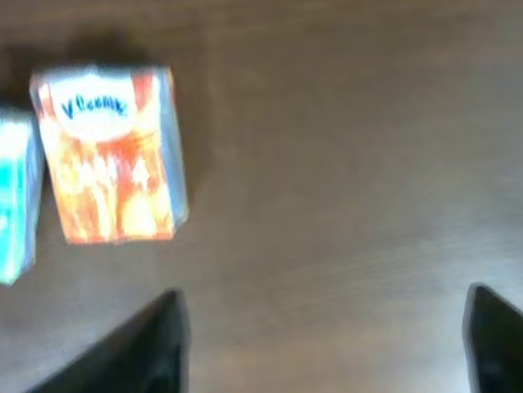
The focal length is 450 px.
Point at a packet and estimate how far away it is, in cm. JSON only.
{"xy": [103, 105], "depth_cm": 18.2}
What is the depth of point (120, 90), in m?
0.181
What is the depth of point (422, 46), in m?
0.217
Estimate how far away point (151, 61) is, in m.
0.203
